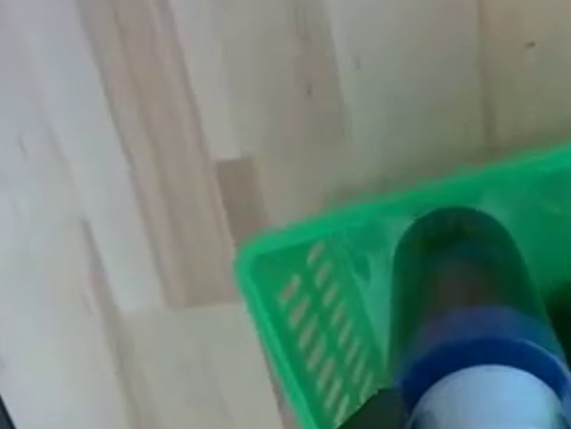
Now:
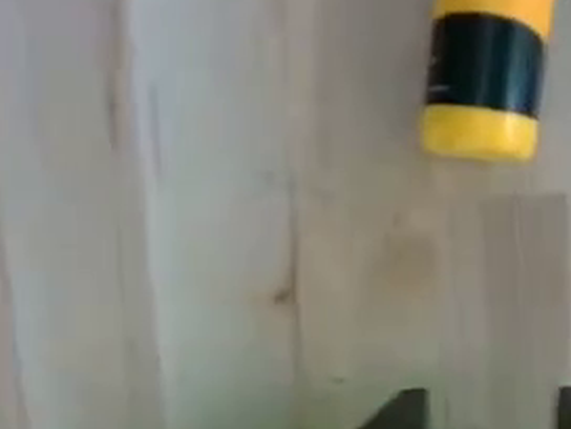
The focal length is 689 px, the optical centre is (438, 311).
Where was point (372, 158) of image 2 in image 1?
out of view
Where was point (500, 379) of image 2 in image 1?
out of view
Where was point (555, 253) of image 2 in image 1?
out of view
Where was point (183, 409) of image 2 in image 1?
[364, 93]
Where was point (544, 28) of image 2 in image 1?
out of view
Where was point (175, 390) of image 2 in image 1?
[353, 72]
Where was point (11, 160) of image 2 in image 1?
out of view
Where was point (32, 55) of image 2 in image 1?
out of view
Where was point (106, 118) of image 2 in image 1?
out of view
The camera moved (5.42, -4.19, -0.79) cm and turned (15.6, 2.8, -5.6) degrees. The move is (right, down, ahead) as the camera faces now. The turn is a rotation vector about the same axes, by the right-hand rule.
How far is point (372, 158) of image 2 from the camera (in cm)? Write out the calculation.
Match in image 1: out of view, so can't triangulate
Depth by eye ≈ 21.5 cm
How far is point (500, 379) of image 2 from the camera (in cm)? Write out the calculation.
Match in image 1: out of view, so can't triangulate
Depth by eye ≈ 22.9 cm
